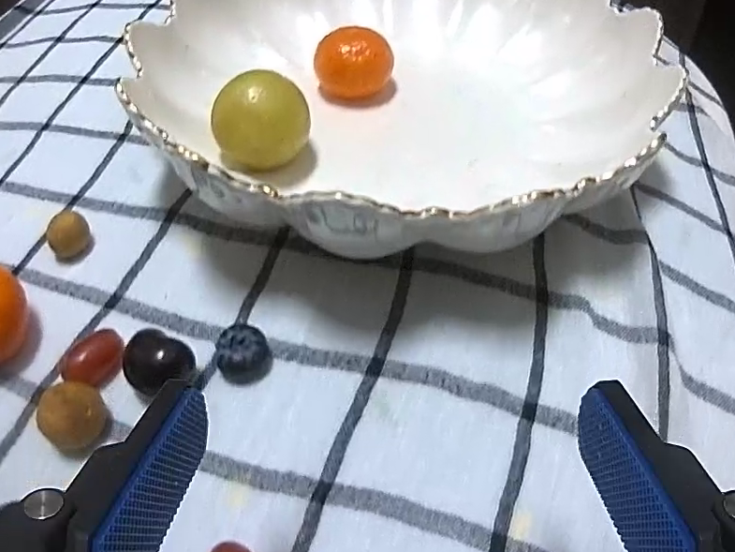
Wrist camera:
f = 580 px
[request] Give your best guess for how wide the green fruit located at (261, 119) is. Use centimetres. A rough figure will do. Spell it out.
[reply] five centimetres
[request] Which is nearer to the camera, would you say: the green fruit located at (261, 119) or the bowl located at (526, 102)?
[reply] the green fruit
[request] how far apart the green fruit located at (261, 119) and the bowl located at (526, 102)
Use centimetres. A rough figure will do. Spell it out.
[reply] sixteen centimetres
